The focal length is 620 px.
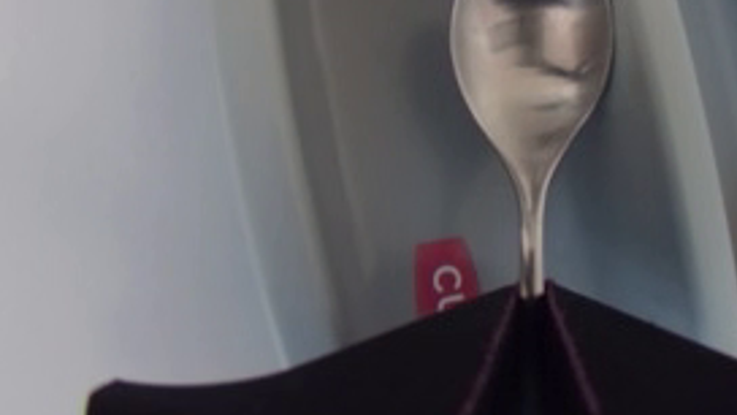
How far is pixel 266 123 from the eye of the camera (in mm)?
98

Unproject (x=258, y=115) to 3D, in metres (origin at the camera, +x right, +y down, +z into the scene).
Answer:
(-0.018, -0.014, 0.098)

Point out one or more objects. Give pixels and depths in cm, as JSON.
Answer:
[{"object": "spoon", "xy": [529, 33], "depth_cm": 9.2}]

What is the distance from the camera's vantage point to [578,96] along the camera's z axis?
0.304ft

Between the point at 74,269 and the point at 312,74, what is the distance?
0.218ft

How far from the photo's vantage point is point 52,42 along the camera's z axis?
0.397 ft

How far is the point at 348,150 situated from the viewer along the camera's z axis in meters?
0.127

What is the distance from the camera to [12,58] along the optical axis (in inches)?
4.72

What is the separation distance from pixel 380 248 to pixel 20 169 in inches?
3.22

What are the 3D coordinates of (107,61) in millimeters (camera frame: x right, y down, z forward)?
(-58, -29, 122)

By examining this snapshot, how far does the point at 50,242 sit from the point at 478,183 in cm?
9.3

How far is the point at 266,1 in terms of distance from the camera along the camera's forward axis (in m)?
0.096

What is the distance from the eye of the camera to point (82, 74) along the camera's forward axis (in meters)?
0.122

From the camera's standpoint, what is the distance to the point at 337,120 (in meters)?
0.127

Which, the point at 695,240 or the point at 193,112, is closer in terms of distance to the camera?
the point at 695,240

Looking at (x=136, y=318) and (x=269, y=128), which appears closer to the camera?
(x=269, y=128)

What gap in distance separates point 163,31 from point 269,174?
4.9 centimetres
